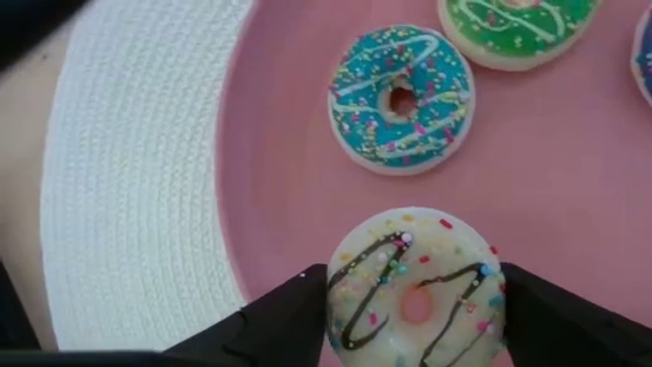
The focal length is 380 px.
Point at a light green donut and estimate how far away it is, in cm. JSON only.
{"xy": [512, 34], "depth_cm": 11.4}
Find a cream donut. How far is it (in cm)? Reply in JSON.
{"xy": [415, 276], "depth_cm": 8.8}
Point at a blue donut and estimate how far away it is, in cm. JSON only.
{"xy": [402, 57], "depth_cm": 12.1}
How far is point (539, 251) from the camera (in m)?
0.130
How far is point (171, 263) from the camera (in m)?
0.164
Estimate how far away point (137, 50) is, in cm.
16.2
